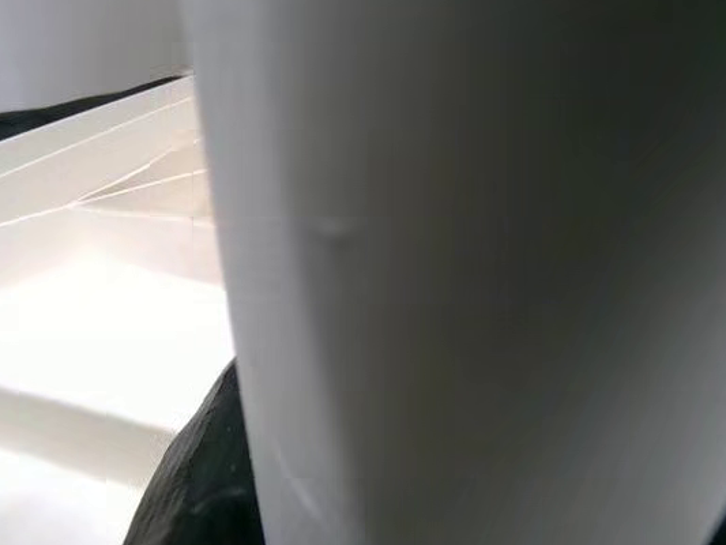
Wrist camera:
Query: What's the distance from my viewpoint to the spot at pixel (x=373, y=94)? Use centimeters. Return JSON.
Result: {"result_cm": 4.8}
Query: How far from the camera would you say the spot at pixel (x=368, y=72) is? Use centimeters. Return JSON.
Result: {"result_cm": 4.7}
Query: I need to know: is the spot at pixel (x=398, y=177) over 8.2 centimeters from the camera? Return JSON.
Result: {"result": false}
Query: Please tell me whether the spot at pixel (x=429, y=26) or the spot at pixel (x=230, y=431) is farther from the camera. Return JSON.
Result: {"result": "spot at pixel (x=230, y=431)"}
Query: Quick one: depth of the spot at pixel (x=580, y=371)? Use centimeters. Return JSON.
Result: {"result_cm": 5.2}
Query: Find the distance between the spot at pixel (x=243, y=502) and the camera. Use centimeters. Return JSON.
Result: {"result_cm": 6.1}
